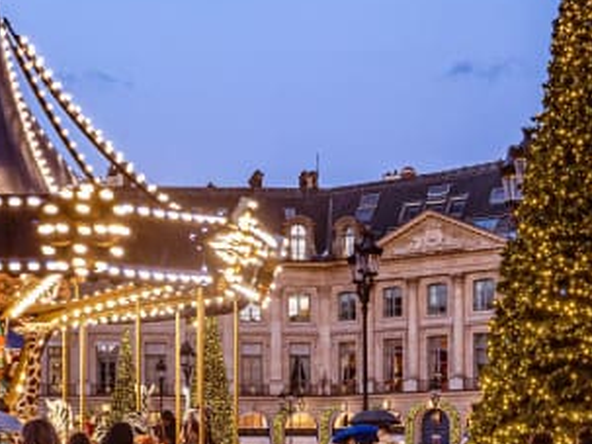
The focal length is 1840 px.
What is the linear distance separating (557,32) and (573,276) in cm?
256

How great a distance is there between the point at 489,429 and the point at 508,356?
789 millimetres

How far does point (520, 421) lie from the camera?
18.6m

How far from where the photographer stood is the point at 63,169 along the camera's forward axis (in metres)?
23.8

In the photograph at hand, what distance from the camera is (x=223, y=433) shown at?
7248cm

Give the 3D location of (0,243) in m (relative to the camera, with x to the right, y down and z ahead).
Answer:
(-3.21, 0.23, 19.98)

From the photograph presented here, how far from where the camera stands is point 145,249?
2093cm

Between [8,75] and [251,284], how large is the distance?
4505mm

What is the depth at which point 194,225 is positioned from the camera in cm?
2146

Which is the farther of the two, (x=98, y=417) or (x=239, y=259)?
(x=98, y=417)

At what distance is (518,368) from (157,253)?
4720 millimetres

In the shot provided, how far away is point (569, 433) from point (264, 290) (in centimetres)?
803

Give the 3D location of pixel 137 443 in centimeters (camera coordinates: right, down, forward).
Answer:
(-226, 316, 2627)

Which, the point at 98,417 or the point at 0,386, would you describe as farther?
the point at 98,417

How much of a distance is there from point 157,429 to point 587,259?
11562 mm

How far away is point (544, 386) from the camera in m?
18.3

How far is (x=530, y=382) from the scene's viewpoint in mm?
18402

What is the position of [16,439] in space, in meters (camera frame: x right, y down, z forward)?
(-3.57, 2.77, 23.42)

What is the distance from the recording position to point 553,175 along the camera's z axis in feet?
61.4

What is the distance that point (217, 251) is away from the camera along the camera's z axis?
870 inches
